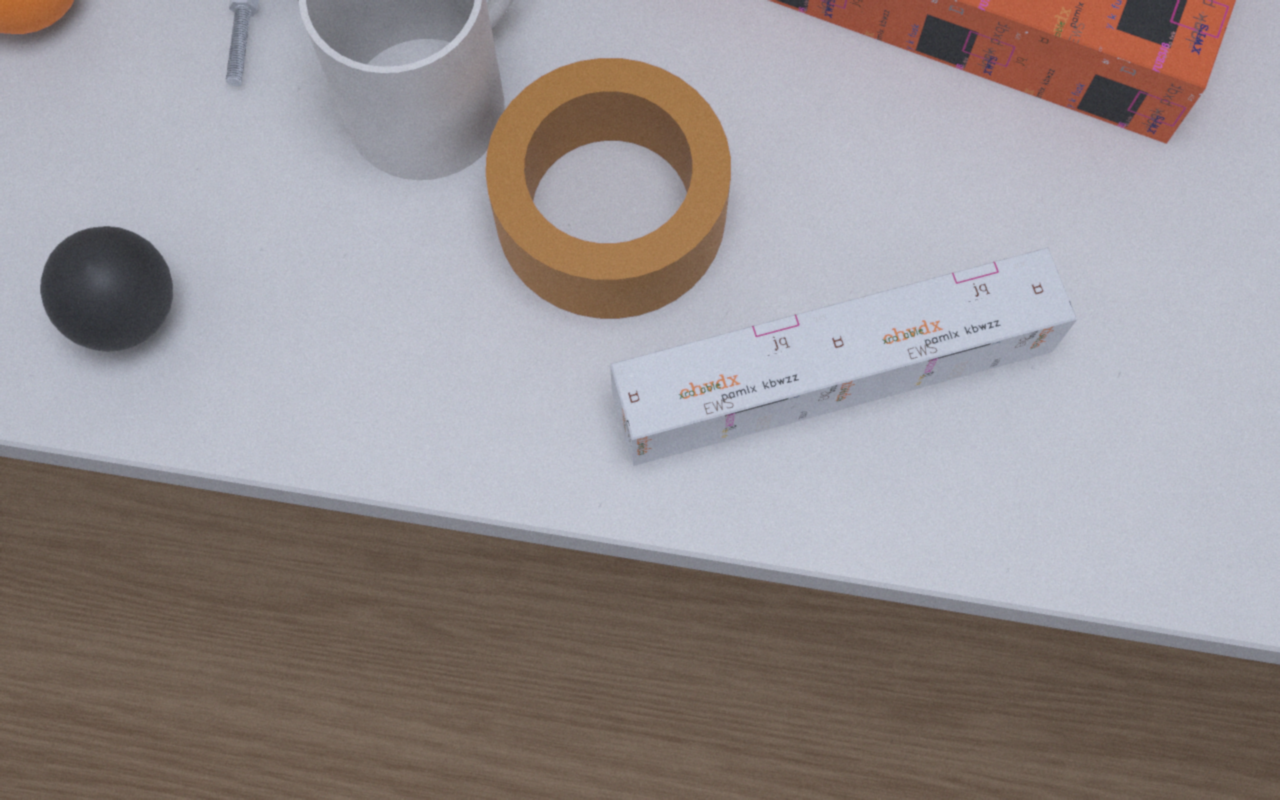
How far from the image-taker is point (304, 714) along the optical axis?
1.341 metres

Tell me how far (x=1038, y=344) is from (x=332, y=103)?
1.178 feet

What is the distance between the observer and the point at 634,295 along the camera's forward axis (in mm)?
669

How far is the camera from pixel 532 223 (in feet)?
2.155

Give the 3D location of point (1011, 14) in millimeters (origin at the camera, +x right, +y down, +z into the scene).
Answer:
(171, -178, 681)

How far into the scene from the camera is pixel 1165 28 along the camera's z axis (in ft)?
2.224

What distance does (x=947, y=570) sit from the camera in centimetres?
65.6

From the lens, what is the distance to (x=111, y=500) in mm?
1404

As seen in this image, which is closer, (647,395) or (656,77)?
(647,395)

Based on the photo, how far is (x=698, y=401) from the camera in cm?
63.5

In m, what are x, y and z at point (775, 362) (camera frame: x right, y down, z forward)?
(0.059, -0.016, 0.641)

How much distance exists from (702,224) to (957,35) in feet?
0.545

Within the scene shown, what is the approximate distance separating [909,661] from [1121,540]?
71.5cm

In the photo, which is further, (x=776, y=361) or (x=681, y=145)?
(x=681, y=145)

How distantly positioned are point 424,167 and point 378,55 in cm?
7.2

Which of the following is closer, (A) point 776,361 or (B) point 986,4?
(A) point 776,361

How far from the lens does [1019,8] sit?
0.682 metres
